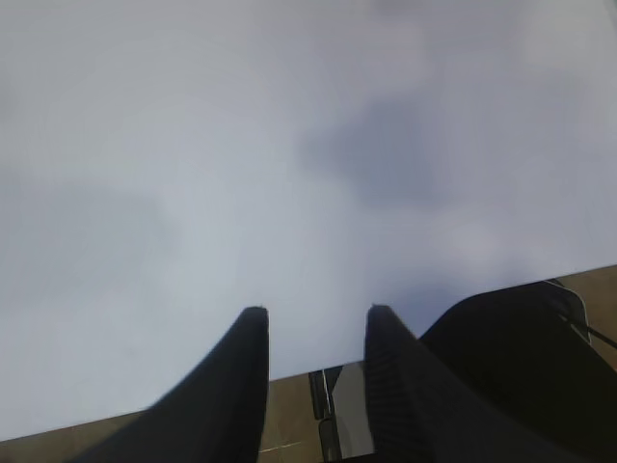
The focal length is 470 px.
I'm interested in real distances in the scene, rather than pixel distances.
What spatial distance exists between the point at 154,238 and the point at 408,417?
9.53 inches

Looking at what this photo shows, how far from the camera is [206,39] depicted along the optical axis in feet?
0.95

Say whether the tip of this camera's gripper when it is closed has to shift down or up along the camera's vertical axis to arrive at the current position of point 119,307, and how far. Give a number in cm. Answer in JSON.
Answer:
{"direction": "down", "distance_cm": 2.4}

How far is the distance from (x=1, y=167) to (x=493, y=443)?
30.7 cm

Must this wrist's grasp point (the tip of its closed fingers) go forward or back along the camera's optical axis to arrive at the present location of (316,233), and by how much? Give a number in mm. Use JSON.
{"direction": "forward", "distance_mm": 175}

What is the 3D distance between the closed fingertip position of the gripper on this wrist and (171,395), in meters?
0.05

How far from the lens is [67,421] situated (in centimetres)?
28.7

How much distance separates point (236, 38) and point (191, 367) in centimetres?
20.4

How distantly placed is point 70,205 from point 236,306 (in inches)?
4.57

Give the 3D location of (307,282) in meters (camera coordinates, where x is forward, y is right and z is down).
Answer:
(0.295, -0.001, 0.041)

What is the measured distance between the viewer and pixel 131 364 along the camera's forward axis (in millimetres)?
289

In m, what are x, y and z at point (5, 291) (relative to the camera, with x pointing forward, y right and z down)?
(0.284, -0.180, 0.045)

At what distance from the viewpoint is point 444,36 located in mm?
298

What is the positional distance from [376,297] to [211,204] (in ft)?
0.39

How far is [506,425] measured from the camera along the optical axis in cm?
6.9

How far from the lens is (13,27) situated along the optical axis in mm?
284

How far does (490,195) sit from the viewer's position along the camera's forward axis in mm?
299

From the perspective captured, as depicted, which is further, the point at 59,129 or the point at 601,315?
the point at 601,315

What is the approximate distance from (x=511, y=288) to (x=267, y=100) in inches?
7.61

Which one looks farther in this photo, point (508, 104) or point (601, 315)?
point (601, 315)

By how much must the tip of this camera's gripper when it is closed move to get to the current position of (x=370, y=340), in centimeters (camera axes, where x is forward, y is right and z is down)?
(-1.5, 1.1, -0.4)

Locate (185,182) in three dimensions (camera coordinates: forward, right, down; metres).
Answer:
(0.291, -0.076, -0.020)

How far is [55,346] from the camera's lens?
0.29 m

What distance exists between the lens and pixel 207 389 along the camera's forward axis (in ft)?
0.27

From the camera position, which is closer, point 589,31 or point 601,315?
point 589,31
